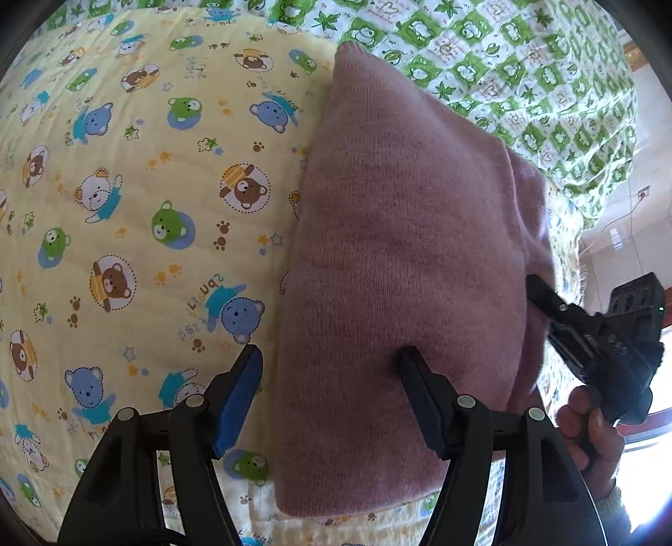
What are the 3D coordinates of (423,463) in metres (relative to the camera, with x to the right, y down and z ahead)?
(0.051, 0.100, 0.111)

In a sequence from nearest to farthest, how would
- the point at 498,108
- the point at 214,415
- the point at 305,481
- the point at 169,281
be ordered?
the point at 214,415 → the point at 305,481 → the point at 169,281 → the point at 498,108

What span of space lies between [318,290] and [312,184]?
6.1 cm

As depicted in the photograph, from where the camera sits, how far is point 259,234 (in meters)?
0.151

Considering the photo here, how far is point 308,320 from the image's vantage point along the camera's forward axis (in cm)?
11.6

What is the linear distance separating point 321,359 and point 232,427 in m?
0.050

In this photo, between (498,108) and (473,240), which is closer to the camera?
(473,240)

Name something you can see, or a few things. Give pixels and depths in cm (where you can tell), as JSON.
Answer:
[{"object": "leaf-print quilt", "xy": [524, 71]}, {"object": "bear-print quilt", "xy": [139, 201], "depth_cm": 11.2}, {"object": "folded knit garment", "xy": [402, 261], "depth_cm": 11.9}]

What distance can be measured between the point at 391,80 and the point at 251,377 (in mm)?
201

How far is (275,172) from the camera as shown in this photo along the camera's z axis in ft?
0.501

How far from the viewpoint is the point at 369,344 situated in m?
0.111

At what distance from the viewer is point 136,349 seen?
4.24 inches

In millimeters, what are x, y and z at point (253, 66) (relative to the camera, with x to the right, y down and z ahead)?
(-59, -165, 140)

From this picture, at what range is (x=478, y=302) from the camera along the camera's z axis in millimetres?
131

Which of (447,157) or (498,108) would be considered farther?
(498,108)

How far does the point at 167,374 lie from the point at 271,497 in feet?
0.336

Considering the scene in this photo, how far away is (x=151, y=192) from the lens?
116 millimetres

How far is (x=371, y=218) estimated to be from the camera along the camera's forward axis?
0.121 metres
